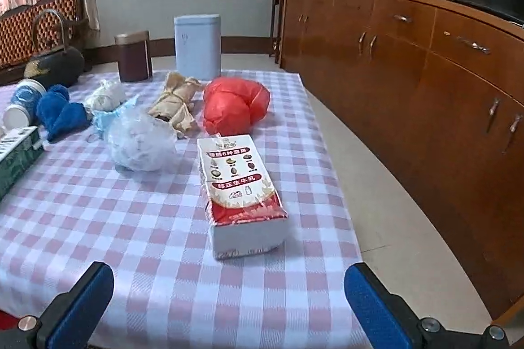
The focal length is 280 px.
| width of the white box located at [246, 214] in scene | 48mm |
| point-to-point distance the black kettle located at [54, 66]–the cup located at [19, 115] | 182mm |
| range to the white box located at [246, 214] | 178mm |
